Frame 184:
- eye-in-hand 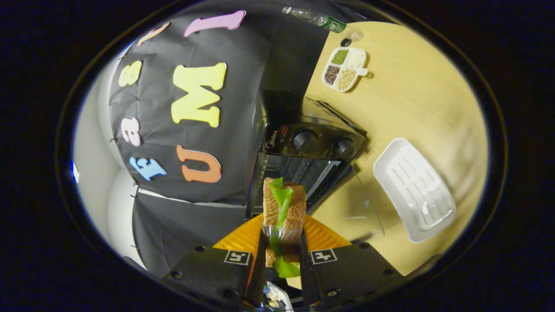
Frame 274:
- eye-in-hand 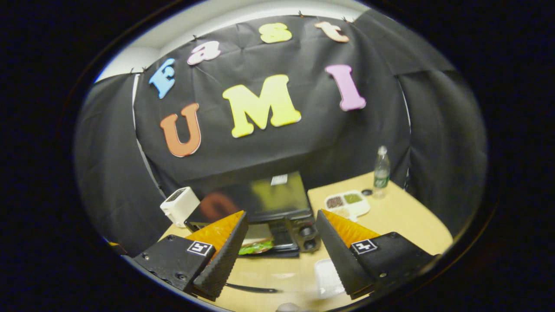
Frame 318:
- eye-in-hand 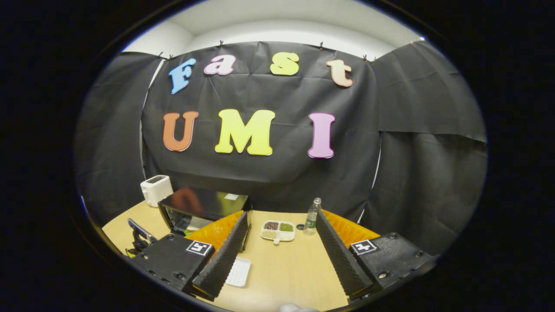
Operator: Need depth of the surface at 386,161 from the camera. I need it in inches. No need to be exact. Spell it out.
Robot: Twenty-eight inches
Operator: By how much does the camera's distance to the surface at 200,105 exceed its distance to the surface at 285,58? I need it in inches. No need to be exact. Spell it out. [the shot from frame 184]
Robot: Four inches
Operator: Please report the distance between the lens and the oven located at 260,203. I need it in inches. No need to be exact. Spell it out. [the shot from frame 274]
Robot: Thirteen inches
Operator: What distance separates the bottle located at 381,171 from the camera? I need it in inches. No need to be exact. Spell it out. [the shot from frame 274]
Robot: Sixteen inches
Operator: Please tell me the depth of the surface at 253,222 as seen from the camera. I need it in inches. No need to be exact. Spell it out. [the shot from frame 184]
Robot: Four inches
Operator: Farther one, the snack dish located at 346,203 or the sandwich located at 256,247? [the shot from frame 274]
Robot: The snack dish
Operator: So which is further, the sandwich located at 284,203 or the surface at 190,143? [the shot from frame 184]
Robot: The surface at 190,143
